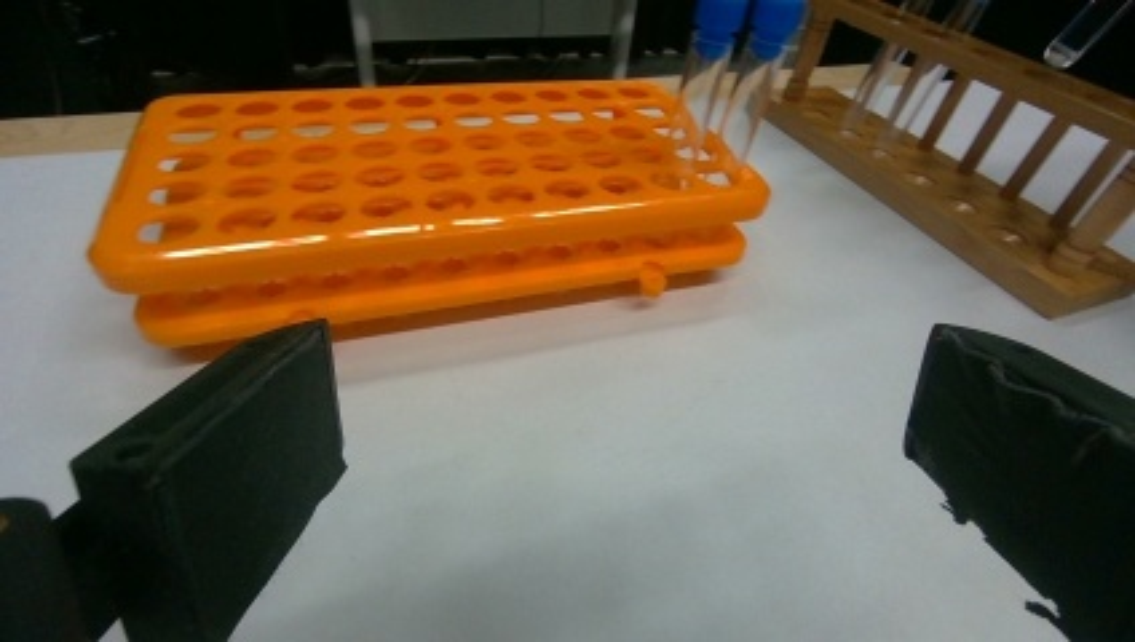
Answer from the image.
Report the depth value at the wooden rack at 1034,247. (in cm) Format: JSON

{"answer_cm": 29.3}

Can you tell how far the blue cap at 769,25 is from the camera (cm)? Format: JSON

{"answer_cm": 19.9}

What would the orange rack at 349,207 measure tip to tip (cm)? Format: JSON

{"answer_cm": 24.0}

